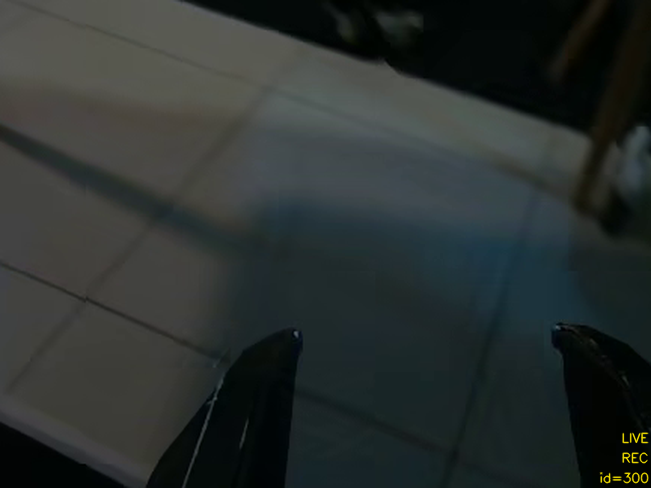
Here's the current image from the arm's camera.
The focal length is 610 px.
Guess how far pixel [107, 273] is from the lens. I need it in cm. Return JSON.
{"estimate_cm": 91.1}
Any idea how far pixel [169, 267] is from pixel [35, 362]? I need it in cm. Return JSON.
{"estimate_cm": 21.2}
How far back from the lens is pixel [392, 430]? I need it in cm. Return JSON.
{"estimate_cm": 79.8}
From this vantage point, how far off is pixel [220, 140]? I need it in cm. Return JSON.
{"estimate_cm": 109.5}
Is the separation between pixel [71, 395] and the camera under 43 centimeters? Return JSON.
{"estimate": false}
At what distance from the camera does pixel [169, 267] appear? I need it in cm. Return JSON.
{"estimate_cm": 92.2}
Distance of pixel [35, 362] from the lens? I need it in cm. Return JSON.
{"estimate_cm": 82.2}
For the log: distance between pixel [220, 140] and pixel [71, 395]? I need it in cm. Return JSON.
{"estimate_cm": 49.6}
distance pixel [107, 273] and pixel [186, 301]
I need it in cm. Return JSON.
{"estimate_cm": 12.4}
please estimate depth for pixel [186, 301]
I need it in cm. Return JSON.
{"estimate_cm": 88.9}
